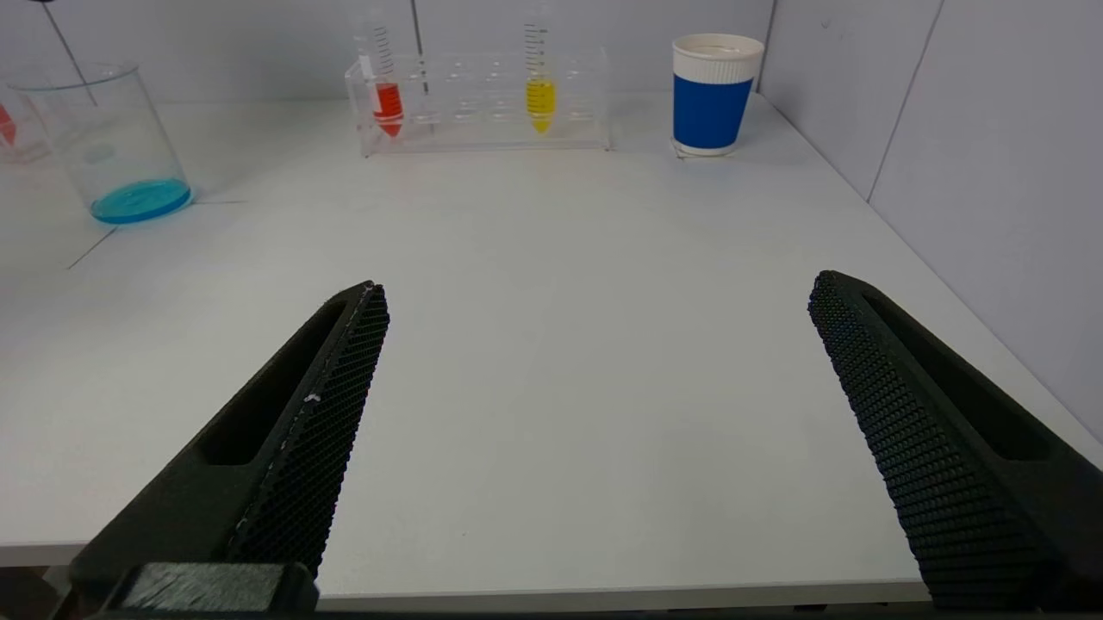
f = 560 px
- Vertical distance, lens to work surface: 21.2 centimeters
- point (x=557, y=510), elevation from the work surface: 0.0 centimeters
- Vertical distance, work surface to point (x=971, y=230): 3.7 centimeters
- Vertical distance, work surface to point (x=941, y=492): 14.0 centimeters
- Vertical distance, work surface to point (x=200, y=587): 15.3 centimeters
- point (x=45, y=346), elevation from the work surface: 0.0 centimeters
